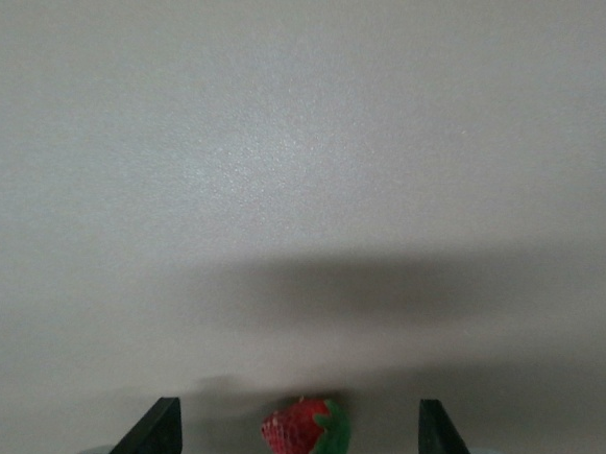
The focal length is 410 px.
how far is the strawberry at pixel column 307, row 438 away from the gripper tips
I estimate 0.013 m.
